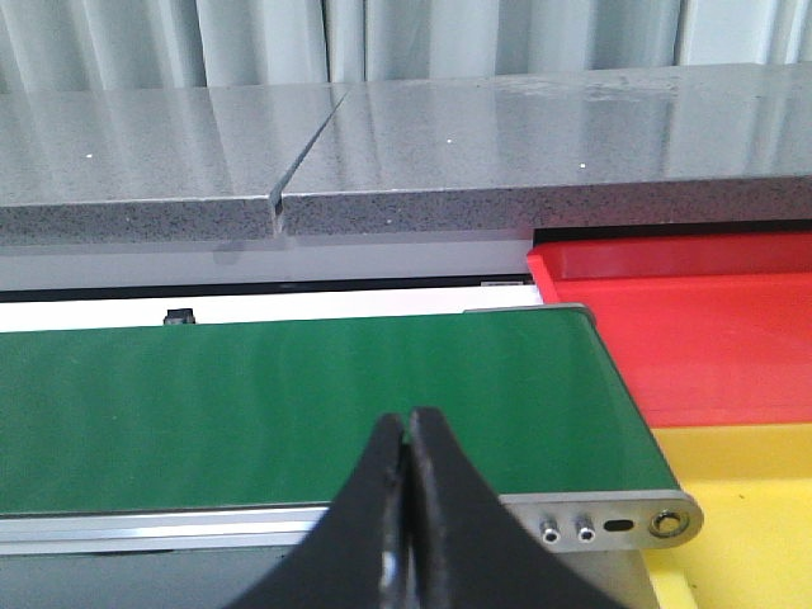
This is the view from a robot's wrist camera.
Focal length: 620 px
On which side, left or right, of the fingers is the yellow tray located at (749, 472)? right
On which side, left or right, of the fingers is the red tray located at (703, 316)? right
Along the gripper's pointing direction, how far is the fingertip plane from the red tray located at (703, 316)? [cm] approximately 36cm
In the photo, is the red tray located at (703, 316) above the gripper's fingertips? yes
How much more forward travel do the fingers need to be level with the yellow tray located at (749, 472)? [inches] approximately 7in
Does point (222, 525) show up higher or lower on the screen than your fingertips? lower
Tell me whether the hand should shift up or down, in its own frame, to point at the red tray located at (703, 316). down
